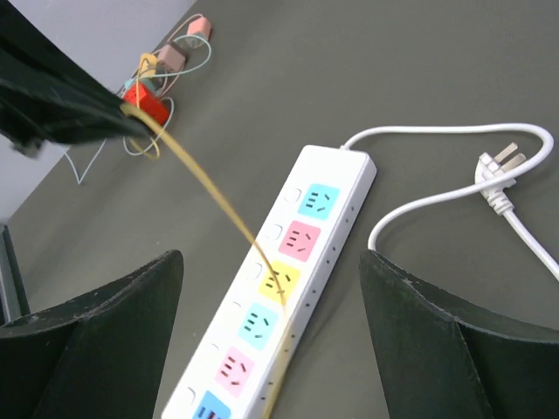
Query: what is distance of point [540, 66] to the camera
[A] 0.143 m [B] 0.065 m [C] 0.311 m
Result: [C]
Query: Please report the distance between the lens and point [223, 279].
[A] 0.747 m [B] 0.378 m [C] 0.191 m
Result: [B]
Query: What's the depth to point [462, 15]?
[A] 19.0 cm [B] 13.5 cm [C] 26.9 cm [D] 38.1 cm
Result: [D]
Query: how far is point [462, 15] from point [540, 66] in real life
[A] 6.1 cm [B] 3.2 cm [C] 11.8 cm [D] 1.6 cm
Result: [C]
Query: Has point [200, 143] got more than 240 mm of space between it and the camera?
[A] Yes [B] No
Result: [A]
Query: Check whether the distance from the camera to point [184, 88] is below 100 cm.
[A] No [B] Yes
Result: [B]
